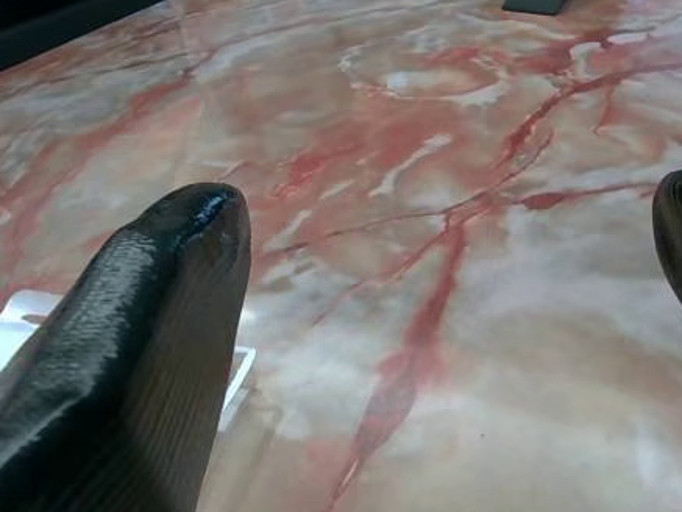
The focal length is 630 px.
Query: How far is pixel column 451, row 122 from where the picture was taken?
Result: Depth: 39.6 centimeters.
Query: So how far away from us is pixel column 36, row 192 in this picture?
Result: The camera is 45.5 centimeters from pixel column 36, row 192.
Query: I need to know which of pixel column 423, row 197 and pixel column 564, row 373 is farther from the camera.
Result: Pixel column 423, row 197 is farther.
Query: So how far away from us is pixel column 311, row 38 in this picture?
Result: Close to 63.5 centimeters.
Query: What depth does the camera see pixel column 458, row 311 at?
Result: The camera is 25.1 centimeters from pixel column 458, row 311.
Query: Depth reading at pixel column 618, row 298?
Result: Depth: 23.5 centimeters.
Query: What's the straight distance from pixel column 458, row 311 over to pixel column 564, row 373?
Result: About 5.2 centimeters, straight-line.
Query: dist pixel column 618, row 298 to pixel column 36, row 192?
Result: The distance is about 38.8 centimeters.
